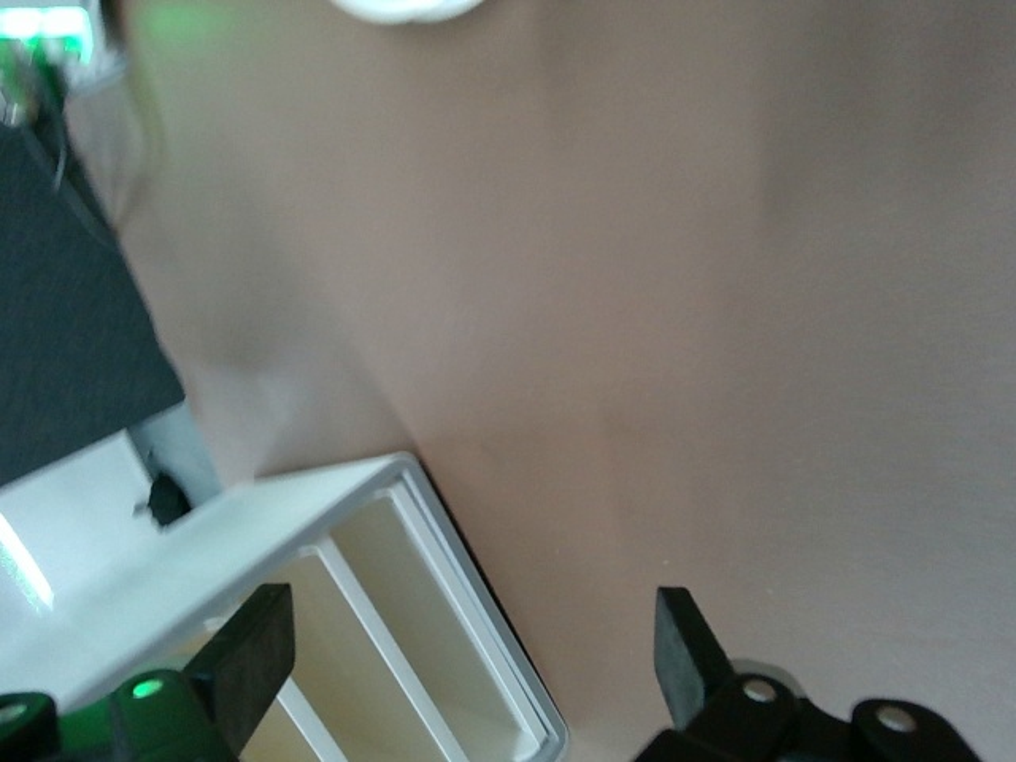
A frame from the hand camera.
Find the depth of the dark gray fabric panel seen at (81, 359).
28.6 inches

